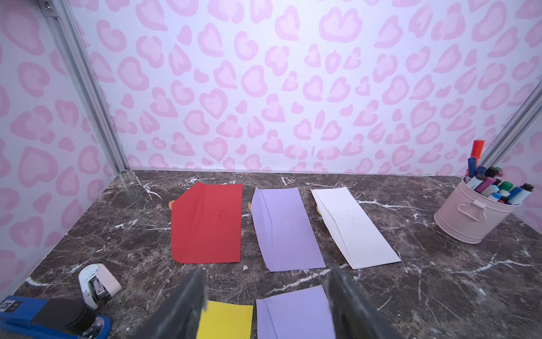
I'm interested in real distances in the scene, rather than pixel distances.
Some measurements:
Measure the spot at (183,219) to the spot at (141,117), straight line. Roughly 31.0cm in a straight line.
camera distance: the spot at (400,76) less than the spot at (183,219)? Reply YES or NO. NO
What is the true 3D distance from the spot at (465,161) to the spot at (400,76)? Close to 42.0cm.
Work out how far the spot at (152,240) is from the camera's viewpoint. About 38.9cm.
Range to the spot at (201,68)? Estimated at 47.1cm.
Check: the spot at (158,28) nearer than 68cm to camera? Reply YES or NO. YES
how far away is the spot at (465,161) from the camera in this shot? 65.2cm from the camera.
